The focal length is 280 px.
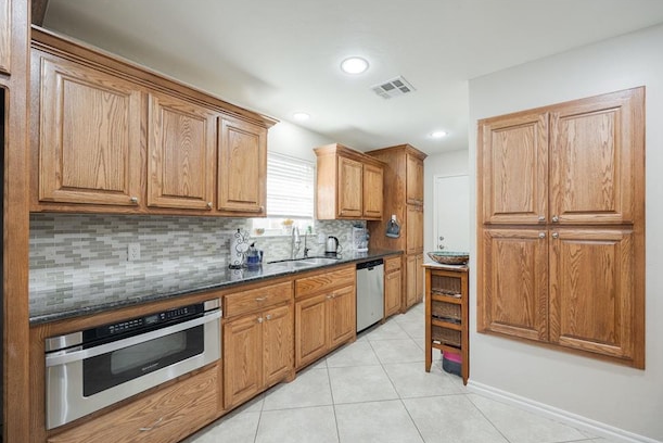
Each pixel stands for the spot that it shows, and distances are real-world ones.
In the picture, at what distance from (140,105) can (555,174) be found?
273 centimetres

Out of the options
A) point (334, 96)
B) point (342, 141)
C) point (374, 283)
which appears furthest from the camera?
point (342, 141)

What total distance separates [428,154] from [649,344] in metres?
3.81

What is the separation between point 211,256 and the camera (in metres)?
2.46

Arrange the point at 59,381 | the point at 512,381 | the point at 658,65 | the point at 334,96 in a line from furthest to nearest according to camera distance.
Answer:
the point at 334,96
the point at 512,381
the point at 658,65
the point at 59,381

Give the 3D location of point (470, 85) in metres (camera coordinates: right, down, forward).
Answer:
(1.15, -1.12, 2.30)

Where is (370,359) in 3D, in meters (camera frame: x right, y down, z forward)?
(0.39, 1.37, 2.73)

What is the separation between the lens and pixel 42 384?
1.21 metres

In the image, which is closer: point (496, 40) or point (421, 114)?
point (496, 40)

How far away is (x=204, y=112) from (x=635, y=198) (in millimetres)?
2854

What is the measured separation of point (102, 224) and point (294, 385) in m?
1.83

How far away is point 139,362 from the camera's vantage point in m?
1.48

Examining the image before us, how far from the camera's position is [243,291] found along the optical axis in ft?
6.43

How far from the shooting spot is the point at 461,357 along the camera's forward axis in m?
2.34

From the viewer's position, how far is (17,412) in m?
1.08

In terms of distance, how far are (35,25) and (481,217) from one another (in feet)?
9.55

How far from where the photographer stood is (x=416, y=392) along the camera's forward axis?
2.18 m

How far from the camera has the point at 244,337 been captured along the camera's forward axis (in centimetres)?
196

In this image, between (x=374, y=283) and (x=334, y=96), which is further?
(x=374, y=283)

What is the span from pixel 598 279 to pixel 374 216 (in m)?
2.65

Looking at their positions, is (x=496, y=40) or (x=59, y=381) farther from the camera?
(x=496, y=40)

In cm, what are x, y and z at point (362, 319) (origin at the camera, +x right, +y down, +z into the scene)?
(37, 116, 326)

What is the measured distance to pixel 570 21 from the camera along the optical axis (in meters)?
1.63
